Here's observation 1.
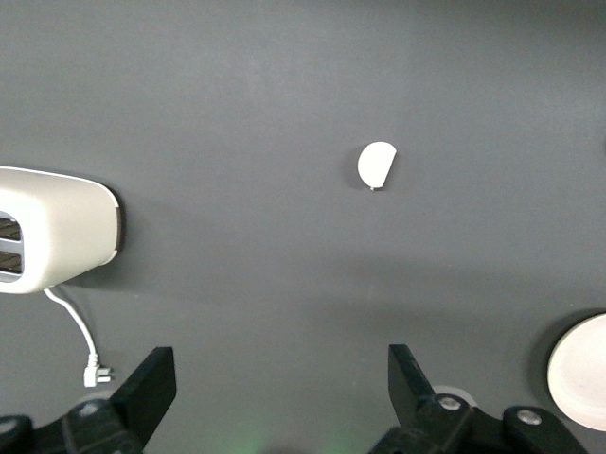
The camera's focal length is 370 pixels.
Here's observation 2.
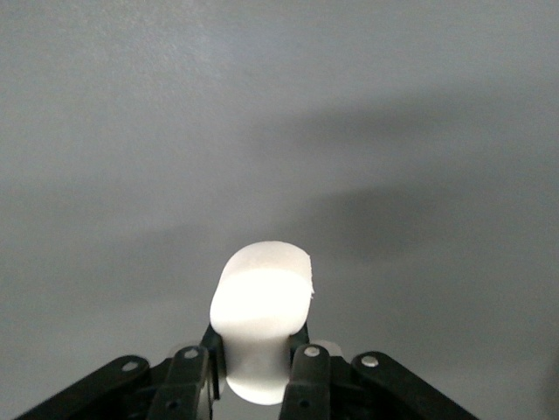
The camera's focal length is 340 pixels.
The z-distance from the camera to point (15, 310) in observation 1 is 63.0 centimeters.
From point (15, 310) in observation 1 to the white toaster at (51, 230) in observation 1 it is 32.7 centimeters.
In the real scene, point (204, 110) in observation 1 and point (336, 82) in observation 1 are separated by 19.4 centimeters, point to point.
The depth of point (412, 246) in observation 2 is 29.3 centimeters.
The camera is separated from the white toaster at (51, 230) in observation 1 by 42.0 centimeters.
